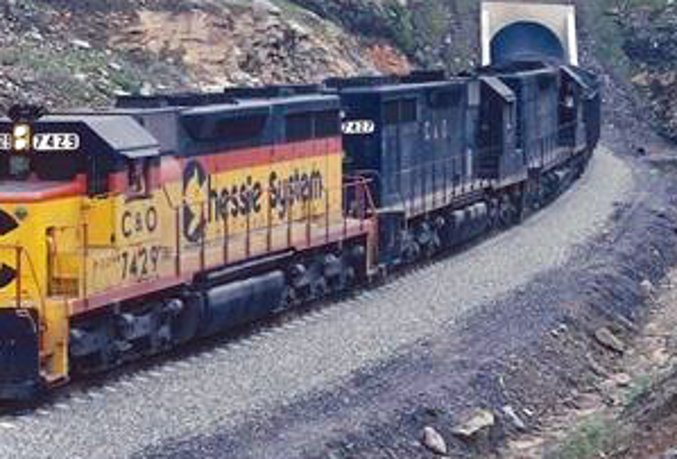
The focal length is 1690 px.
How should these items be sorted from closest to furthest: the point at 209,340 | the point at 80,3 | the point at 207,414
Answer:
1. the point at 207,414
2. the point at 209,340
3. the point at 80,3

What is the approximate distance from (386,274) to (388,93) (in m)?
3.05

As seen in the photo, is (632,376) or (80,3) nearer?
(632,376)

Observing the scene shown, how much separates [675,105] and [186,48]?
74.7 feet

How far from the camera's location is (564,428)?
820 inches

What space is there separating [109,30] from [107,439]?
21.0 metres

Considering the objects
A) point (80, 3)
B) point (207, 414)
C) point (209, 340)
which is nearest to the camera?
point (207, 414)

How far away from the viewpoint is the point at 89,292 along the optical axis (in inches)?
707

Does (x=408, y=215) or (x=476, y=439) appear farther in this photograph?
(x=408, y=215)

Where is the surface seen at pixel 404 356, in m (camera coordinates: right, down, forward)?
(0.82, 1.58, 21.31)

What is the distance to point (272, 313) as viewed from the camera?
2356 cm

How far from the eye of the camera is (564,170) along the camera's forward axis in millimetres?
42557

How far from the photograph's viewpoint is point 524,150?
1450 inches

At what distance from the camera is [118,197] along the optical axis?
60.7ft

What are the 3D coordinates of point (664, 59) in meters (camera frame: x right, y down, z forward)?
(11.06, -5.78, 57.80)

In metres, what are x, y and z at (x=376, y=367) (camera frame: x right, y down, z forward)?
(0.46, 1.66, 20.52)

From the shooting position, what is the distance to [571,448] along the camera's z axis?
16491mm

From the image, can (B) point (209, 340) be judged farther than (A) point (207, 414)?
Yes

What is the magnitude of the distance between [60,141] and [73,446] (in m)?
3.94

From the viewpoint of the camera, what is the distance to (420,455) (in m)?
18.1

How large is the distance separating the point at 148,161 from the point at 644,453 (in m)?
7.11

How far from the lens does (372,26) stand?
53981mm

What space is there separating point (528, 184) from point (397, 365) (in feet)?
57.8
